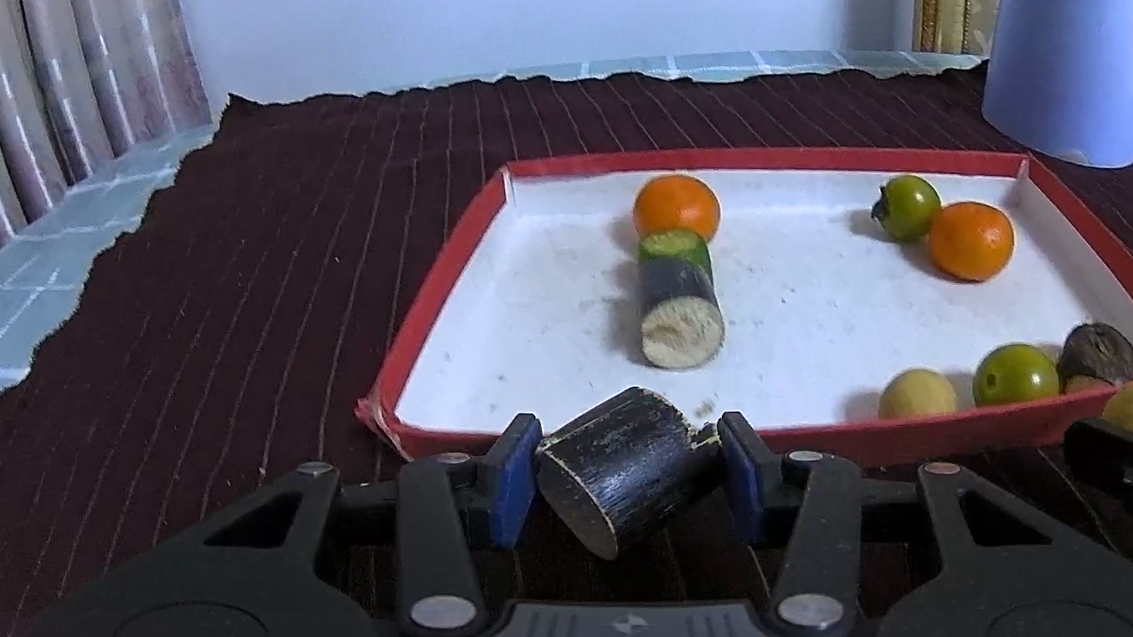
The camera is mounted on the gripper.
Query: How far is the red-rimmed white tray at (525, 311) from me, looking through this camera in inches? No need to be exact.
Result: about 11 in
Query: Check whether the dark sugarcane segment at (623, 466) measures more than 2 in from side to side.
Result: nope
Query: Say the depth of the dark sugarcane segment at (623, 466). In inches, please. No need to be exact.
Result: about 5 in
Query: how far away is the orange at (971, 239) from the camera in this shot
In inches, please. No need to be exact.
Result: about 10 in
